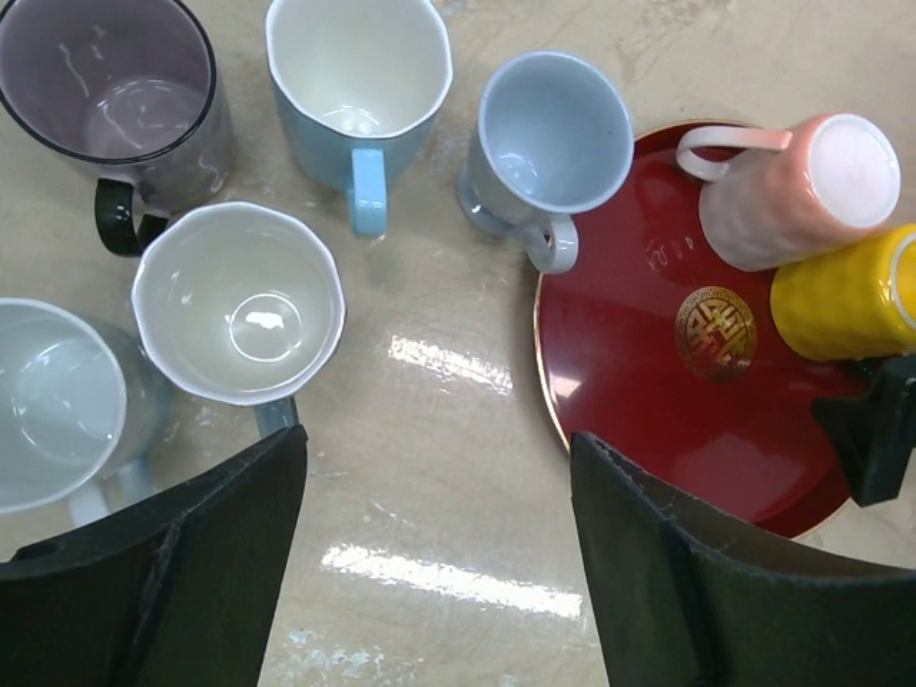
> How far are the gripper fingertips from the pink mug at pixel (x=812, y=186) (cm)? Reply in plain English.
The distance separating the pink mug at pixel (x=812, y=186) from the fingertips is 29.9 centimetres.
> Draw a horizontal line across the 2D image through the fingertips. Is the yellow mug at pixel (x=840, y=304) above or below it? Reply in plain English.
The yellow mug at pixel (x=840, y=304) appears above the fingertips in the 2D image.
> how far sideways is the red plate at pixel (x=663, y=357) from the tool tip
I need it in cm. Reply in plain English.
The arm's lateral step to align the jaws with the red plate at pixel (x=663, y=357) is 14.8 centimetres to the right.
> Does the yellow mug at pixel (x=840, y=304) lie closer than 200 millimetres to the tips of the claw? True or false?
false
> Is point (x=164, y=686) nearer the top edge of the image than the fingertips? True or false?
False.
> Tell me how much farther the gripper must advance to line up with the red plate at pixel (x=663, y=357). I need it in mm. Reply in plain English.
The approach depth from the fingertips to the red plate at pixel (x=663, y=357) is about 177 millimetres.
